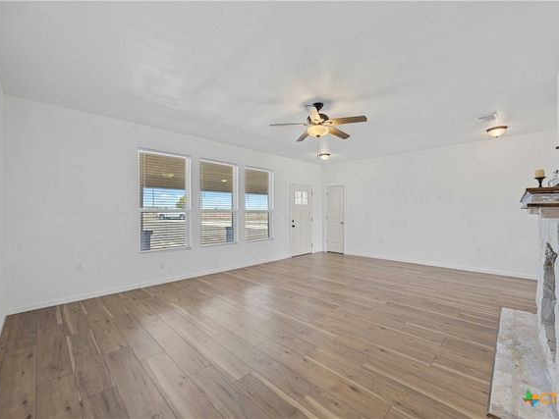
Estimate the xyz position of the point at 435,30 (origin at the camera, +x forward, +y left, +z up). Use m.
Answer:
(1.98, -1.26, 1.43)

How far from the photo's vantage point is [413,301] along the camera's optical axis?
3497 millimetres

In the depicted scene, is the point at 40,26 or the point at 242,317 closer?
the point at 40,26

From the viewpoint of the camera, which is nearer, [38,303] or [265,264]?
[38,303]

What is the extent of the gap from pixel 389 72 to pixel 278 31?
1.27m

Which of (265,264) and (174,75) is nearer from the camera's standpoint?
(174,75)

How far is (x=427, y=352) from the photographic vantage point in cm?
225

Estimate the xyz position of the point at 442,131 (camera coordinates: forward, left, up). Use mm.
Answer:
(4506, -2991, 1418)

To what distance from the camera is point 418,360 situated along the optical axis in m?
2.14

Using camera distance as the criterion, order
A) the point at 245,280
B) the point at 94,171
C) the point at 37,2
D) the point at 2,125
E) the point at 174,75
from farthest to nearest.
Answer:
the point at 245,280, the point at 94,171, the point at 2,125, the point at 174,75, the point at 37,2

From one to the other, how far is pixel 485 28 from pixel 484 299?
3402 mm

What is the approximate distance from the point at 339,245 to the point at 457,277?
3299 millimetres

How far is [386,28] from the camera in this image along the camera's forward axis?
6.48 ft

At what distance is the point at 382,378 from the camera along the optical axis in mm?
1938

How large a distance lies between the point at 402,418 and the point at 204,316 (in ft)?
7.66

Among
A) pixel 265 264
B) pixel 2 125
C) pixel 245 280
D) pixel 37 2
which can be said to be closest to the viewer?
pixel 37 2

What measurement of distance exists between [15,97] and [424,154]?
23.6 feet

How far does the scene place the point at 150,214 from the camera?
4573 mm

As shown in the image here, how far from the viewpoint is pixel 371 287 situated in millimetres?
4214

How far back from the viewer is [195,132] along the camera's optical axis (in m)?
4.80

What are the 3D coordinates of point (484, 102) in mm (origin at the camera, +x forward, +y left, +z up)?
(3248, -2736, 1423)

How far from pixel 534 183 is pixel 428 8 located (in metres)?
4.50

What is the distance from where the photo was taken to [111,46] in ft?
7.55
